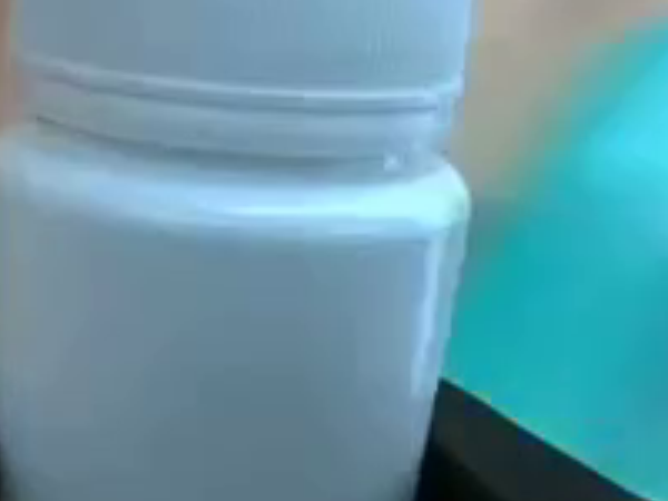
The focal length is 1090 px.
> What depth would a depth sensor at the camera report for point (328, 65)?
7.3 cm
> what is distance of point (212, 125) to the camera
7.2 cm
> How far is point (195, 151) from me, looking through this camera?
7.3 cm
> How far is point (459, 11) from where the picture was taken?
8.1 cm
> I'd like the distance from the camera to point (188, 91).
7.1 cm
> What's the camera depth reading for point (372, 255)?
7.6 cm
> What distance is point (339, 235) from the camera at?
7.4 cm
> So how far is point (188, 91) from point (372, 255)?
1.7 cm
